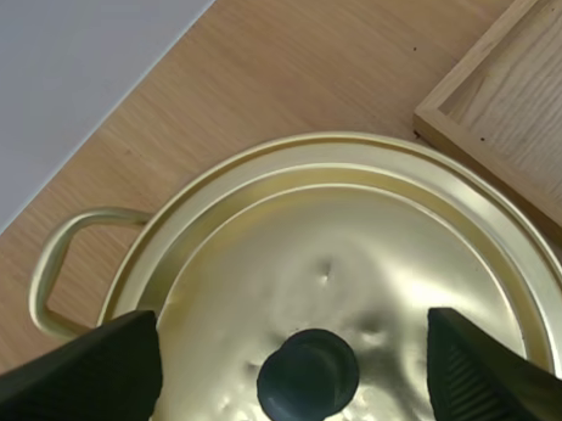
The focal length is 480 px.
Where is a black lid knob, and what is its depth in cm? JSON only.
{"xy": [308, 379], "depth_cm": 13.1}
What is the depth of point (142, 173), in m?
0.271
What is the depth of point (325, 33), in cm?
26.7
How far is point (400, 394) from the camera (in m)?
0.149
